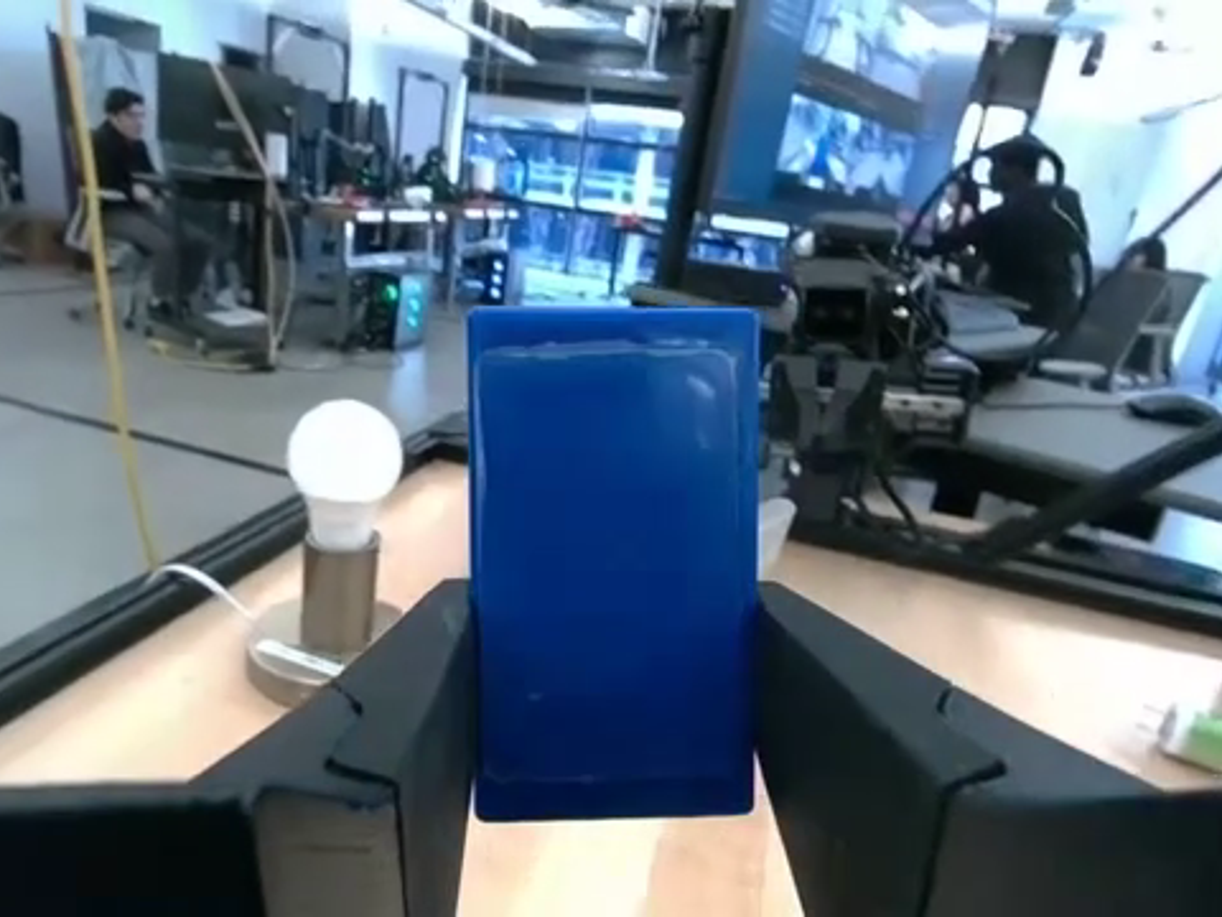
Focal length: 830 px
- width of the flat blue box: 0.034 metres
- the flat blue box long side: 0.060 metres
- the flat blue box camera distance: 0.097 metres
